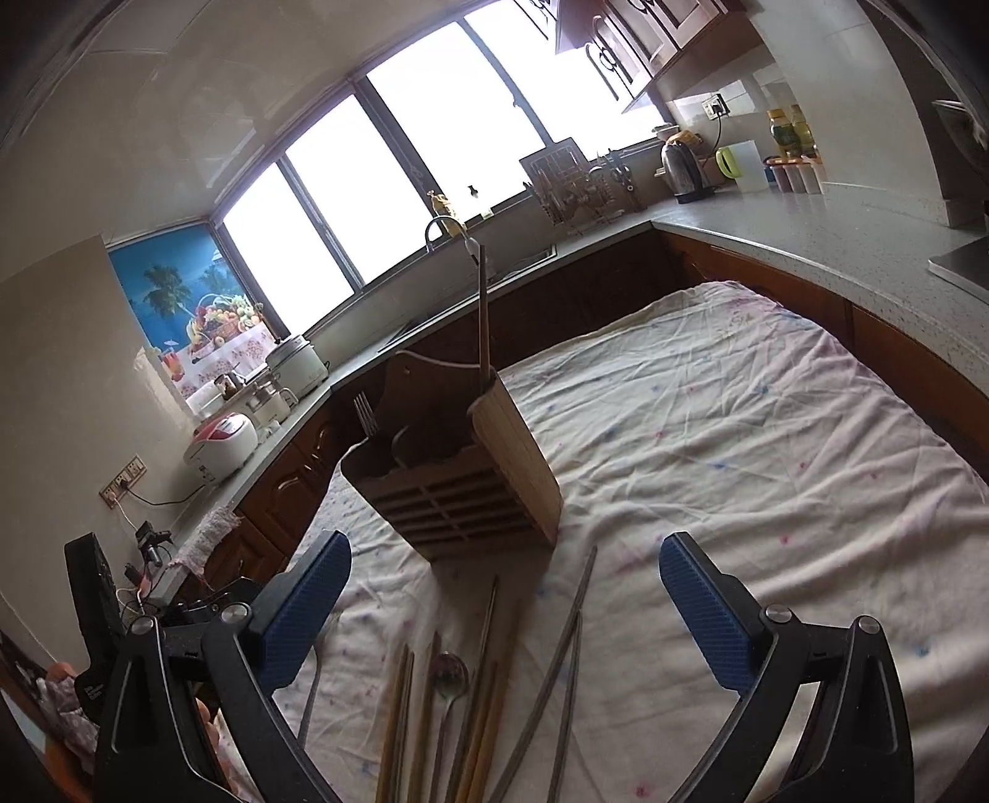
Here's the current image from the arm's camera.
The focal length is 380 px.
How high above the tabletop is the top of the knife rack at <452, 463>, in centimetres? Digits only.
16.1
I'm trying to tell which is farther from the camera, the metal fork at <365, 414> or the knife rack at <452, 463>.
metal fork
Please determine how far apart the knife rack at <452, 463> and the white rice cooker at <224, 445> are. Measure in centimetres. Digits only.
134.3
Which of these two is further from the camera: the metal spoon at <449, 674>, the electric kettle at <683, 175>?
electric kettle
